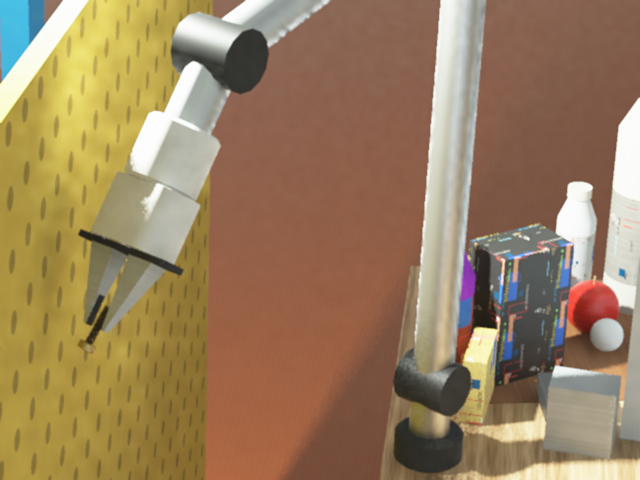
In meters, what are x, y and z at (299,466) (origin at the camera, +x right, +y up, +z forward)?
(-0.034, -0.378, 3.340)

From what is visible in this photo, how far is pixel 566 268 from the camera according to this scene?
2.319 metres

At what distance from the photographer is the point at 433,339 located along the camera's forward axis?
2095mm

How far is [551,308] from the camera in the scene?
232.9cm

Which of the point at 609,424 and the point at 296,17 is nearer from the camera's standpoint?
the point at 296,17

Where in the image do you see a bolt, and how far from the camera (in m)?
(94, 333), 1.685 m

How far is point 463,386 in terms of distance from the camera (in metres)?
2.130

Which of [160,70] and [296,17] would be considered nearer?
[296,17]

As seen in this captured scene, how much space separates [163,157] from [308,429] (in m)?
1.831

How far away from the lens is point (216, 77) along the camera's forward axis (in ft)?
5.540

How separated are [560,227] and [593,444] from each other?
424 millimetres

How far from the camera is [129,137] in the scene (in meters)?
2.012

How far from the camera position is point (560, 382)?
7.151 ft

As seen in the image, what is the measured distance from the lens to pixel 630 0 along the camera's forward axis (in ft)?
19.206

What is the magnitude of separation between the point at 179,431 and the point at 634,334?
0.638 meters

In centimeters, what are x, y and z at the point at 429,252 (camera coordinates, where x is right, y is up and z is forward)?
(11.3, -1.3, 206.3)

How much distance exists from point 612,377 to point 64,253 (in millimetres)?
722

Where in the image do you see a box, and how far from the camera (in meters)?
[480, 374], 2.217 meters

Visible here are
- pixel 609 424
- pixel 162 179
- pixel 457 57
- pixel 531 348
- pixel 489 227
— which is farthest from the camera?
pixel 489 227
